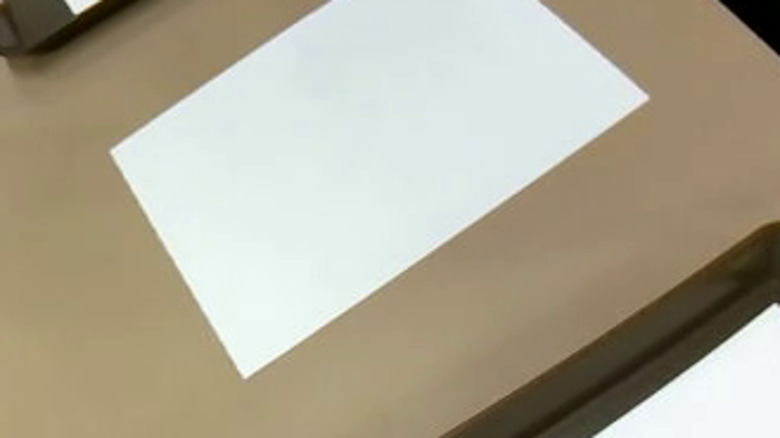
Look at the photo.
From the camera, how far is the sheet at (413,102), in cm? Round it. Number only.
53
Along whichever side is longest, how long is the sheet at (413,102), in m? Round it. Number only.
0.29
